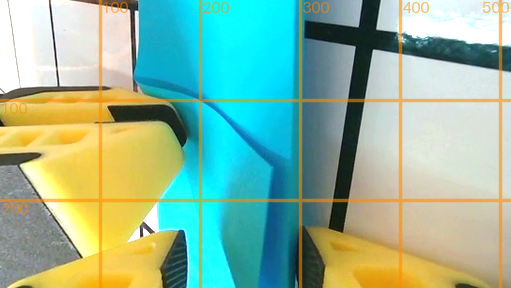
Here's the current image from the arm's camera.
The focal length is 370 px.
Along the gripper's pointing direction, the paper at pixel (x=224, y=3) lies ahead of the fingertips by 0.031 m.
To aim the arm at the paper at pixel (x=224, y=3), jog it 0.004 m left and 0.054 m up.
